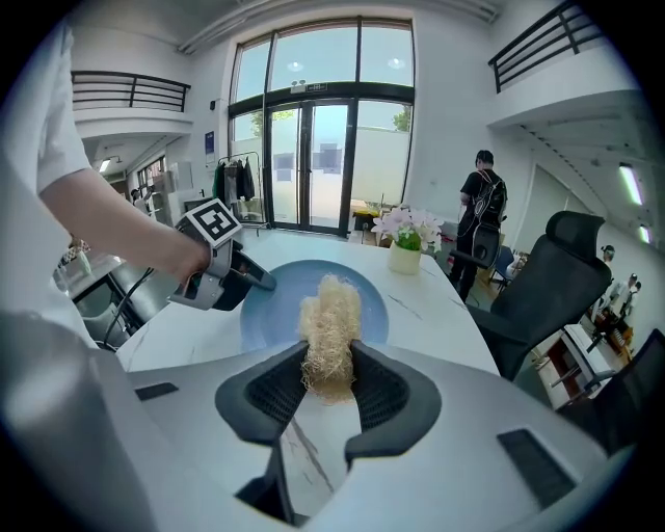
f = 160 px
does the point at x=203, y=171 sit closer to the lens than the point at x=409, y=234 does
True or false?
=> false
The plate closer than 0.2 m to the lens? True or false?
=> false
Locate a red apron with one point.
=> not in view
